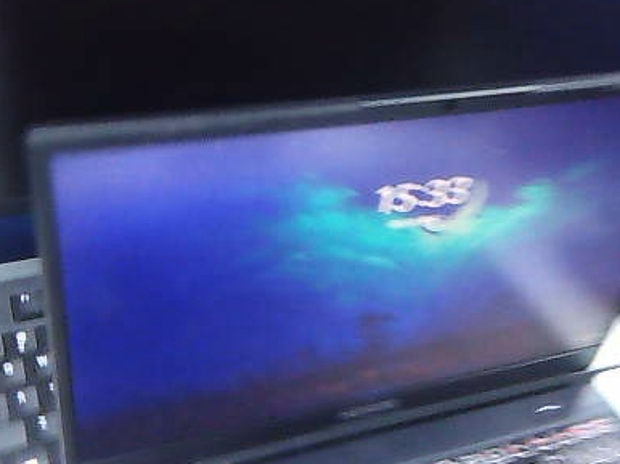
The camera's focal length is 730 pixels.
the lid near 379,265 distance from lens	38.3 cm.
estimated 3D distance, the lid near 379,265 to the spot at 379,105	9.8 cm.
greater camera distance (the spot at 391,398, the spot at 236,249)	The spot at 391,398.
the spot at 334,312 camera range	39.3 cm.
